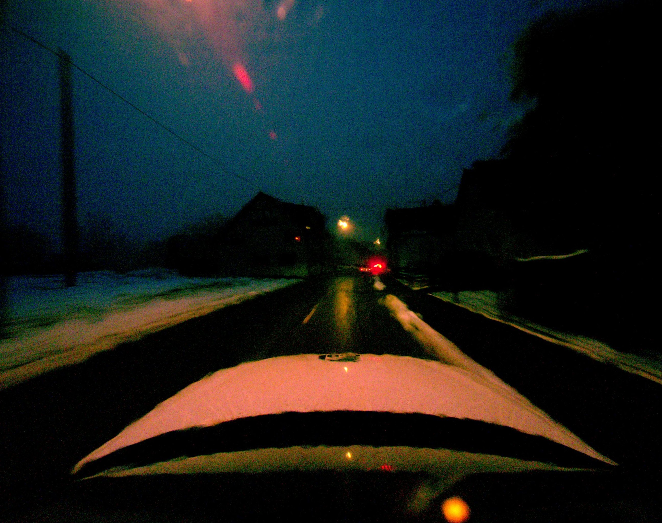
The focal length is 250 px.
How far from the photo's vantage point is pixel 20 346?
403 cm

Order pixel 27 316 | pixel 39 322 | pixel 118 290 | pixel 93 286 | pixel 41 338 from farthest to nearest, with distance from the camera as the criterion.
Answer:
pixel 93 286
pixel 118 290
pixel 27 316
pixel 39 322
pixel 41 338

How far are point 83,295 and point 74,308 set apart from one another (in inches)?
95.7

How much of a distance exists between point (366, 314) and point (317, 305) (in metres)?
2.15

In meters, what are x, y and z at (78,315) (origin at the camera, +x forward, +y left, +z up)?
(5.75, 5.97, -1.26)

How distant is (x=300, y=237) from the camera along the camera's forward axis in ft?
94.6

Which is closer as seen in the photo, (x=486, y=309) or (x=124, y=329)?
(x=124, y=329)

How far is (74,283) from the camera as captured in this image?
39.6ft

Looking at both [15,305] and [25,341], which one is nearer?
[25,341]

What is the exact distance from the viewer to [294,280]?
1982cm

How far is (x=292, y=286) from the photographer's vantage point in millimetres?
16462

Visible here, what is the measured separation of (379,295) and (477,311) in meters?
5.33

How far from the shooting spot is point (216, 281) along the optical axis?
14688 mm

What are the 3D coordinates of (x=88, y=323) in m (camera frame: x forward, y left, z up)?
(5.35, 5.33, -1.36)

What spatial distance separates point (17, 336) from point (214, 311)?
3876 mm

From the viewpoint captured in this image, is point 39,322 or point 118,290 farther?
point 118,290

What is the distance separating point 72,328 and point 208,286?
6316mm

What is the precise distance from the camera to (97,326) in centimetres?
528

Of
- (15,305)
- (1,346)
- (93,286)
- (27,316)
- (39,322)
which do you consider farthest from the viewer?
(93,286)

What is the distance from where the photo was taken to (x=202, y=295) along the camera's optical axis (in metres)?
9.55

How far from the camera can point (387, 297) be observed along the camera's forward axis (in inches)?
361

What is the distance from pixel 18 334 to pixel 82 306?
1960 millimetres

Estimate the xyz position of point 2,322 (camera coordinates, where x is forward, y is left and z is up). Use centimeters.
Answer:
(490, 658, -122)
